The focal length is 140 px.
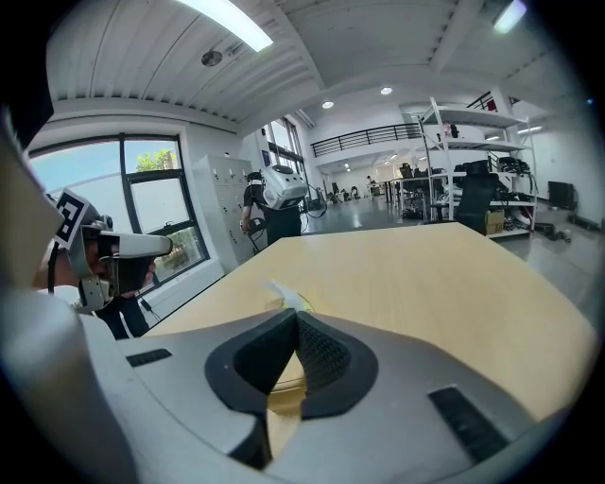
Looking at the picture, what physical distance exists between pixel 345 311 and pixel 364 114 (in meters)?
5.891

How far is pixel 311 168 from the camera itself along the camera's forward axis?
4864 mm

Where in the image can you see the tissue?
[286, 295]

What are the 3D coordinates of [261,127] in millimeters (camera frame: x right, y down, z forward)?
(-751, -2229, 2299)

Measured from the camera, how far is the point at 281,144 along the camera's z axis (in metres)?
4.150

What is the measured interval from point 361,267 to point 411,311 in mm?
195

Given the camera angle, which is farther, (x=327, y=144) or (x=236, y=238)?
(x=327, y=144)

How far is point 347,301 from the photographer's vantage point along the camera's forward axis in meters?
0.291

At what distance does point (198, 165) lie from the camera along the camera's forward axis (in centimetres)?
158.6

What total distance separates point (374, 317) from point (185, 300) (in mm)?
2248

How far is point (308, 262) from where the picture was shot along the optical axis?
1.673 feet

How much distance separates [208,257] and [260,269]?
2.157m

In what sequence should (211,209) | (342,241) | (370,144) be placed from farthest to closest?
(370,144) > (211,209) > (342,241)

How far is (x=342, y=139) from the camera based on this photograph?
421.9 centimetres

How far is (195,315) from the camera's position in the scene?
0.325 m

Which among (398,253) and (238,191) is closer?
(398,253)

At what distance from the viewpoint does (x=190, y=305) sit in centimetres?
36.7

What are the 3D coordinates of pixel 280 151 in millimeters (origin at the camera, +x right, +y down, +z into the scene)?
(-624, -2848, 4074)
